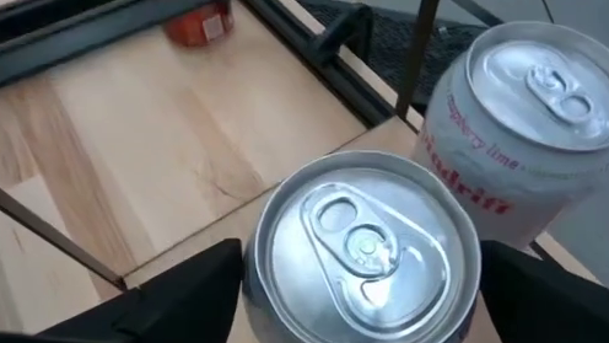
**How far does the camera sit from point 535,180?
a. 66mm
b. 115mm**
b.

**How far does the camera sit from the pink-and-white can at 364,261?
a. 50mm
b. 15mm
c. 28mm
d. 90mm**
d.

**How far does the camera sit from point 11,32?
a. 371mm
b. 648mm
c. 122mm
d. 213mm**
a.

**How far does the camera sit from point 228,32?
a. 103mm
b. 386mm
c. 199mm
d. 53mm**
b.

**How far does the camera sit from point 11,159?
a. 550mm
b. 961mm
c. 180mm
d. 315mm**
d.

